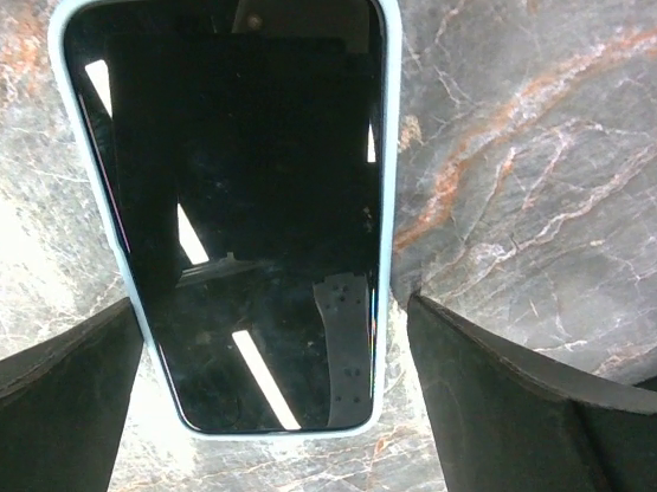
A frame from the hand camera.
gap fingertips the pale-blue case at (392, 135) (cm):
7
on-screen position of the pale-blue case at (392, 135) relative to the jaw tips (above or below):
above
